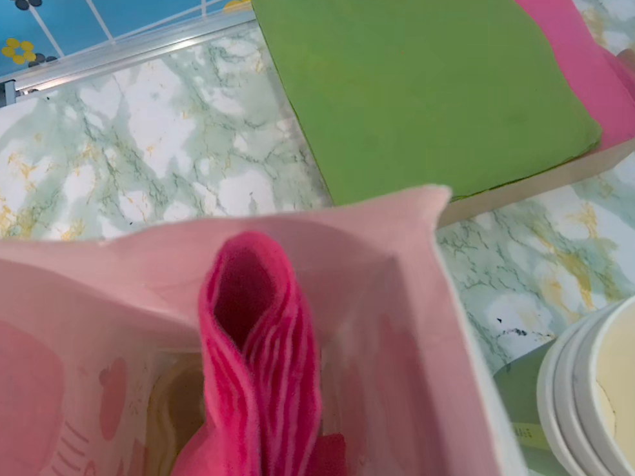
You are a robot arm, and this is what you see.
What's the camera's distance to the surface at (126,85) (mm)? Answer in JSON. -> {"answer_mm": 392}
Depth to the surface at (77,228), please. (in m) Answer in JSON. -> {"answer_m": 0.337}
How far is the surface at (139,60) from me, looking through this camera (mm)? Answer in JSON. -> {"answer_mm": 412}
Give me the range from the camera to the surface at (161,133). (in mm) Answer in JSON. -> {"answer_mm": 377}
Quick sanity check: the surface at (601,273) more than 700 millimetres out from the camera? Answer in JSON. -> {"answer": false}
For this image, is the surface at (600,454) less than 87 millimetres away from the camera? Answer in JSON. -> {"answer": false}
